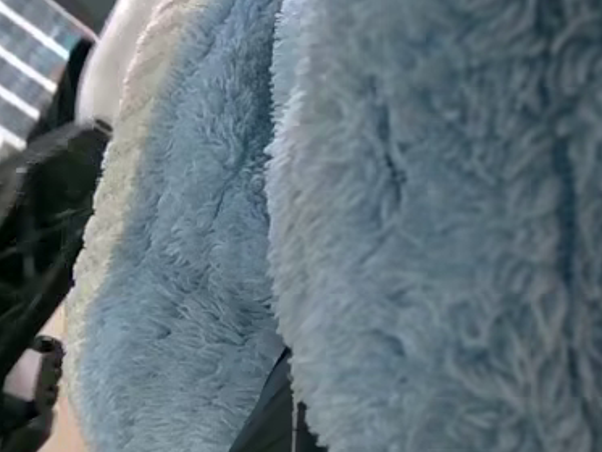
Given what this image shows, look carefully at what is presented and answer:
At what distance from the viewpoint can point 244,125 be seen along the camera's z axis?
0.094 meters

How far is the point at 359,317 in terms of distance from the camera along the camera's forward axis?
0.058m

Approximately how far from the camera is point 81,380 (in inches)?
3.99

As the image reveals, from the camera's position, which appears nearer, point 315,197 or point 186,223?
point 315,197

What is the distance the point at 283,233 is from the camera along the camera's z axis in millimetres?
64

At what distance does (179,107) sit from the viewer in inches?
3.78

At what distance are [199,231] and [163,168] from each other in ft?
0.036

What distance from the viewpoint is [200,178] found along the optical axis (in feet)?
0.316

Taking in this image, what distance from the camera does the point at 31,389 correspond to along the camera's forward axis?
0.158 m

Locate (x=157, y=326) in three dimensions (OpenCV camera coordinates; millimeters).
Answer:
(-22, 16, 98)

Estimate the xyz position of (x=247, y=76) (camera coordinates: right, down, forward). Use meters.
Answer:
(-0.008, -0.021, 0.093)

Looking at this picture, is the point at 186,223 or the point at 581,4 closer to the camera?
the point at 581,4

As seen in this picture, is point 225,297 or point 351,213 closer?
point 351,213

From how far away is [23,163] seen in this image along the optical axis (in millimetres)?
126

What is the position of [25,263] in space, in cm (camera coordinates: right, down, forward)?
(-5.5, 0.8, 12.9)

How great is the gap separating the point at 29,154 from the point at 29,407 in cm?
6.7

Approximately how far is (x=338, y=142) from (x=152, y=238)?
49 millimetres

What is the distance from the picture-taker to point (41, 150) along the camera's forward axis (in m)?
0.127

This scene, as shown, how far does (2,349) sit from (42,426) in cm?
3.8

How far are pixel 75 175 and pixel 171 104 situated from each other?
0.133 feet

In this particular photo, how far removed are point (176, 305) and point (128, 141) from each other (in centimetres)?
2.6
